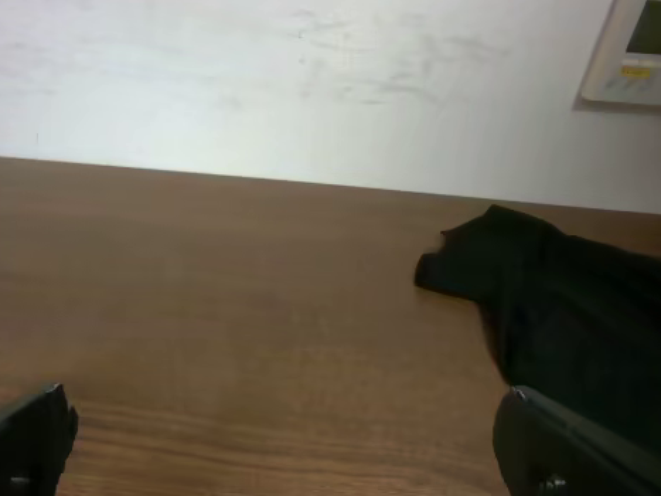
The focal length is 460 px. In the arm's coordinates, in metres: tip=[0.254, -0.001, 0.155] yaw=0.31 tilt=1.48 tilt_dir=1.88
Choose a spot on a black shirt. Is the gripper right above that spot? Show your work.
Black shirt: pixel (600, 326)
Going straight down, the gripper lands: below the image
Error right in the image ≈ 0.272 m
Error up in the image ≈ 0.230 m
Image right, in the arm's axes = (cos(yaw), sin(yaw)) = (cos(0.31), sin(0.31)) = (0.952, 0.305)
Image up, in the arm's axes = (-sin(yaw), cos(yaw)) = (-0.305, 0.952)
Move = error right * image right + error up * image up = 0.272 * (0.952, 0.305) + 0.230 * (-0.305, 0.952) = (0.189, 0.302) m
New position = tip + move = (0.254, -0.001) + (0.189, 0.302) = (0.443, 0.301) m
Distance to move = sqrt(0.189^2 + 0.302^2) = 0.356 m
Lined up (within 0.02 m)? 0.356 >= 0.02, so no
